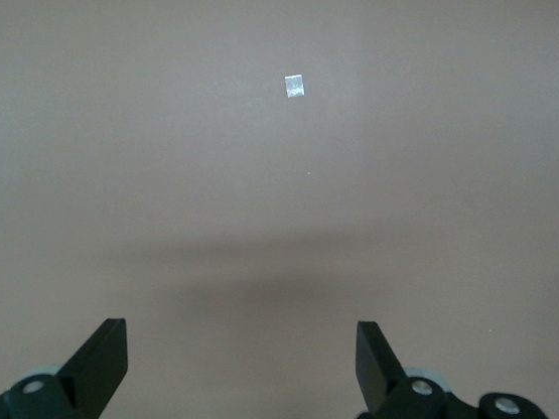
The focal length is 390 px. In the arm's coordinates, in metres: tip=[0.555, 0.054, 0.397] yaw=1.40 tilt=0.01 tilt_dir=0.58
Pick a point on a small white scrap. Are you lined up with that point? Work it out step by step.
Small white scrap: pixel (294, 82)
Spot straight below the gripper: (258, 198)
Offset right in the image ≈ 0.055 m
Offset up in the image ≈ 0.165 m
Image right, in the arm's axes = (cos(yaw), sin(yaw)) = (cos(1.40), sin(1.40)) = (0.170, 0.985)
Image up, in the arm's axes = (-sin(yaw), cos(yaw)) = (-0.985, 0.170)
Move = offset right × image right + offset up × image up = 0.055 × (0.170, 0.985) + 0.165 × (-0.985, 0.170) = (-0.153, 0.082) m
New position = tip + move = (0.555, 0.054) + (-0.153, 0.082) = (0.402, 0.136) m
Distance to move = √((-0.153)² + 0.082²) = 0.174 m
Lined up (within 0.02 m)? 0.174 ≥ 0.02, so no
